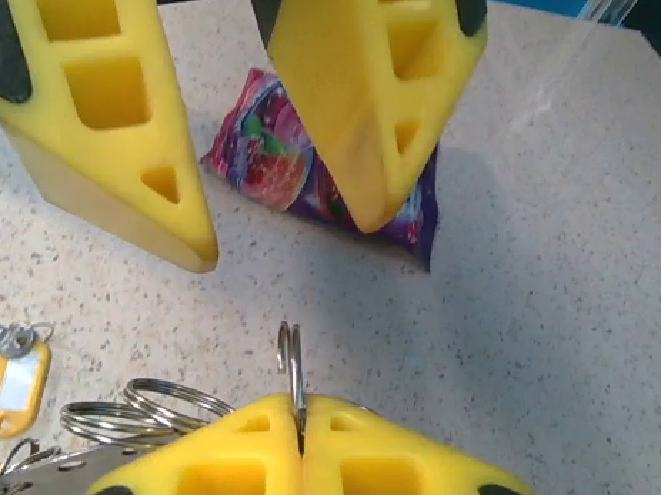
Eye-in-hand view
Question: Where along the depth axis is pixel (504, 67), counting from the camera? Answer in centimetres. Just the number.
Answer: 56.6

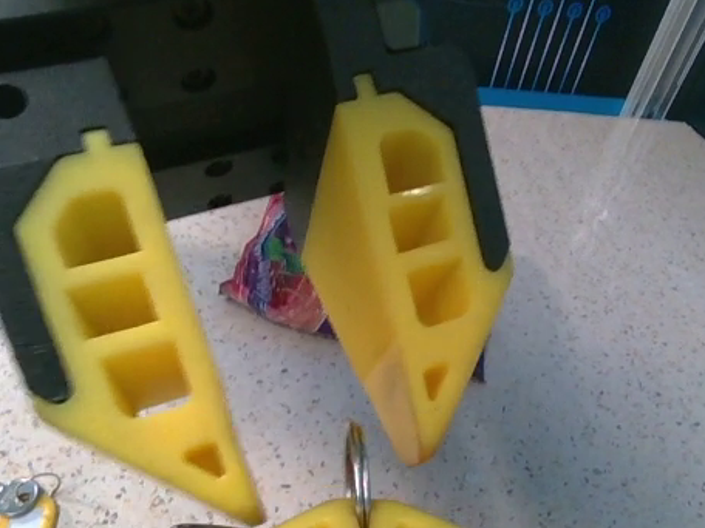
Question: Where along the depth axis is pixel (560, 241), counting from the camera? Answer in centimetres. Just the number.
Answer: 48.6

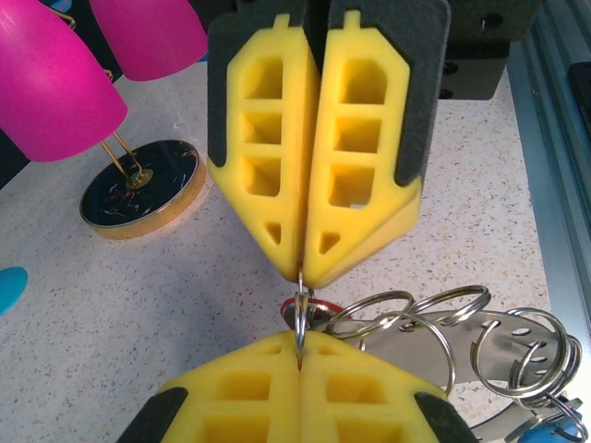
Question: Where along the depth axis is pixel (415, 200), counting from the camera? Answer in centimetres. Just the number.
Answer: 8.1

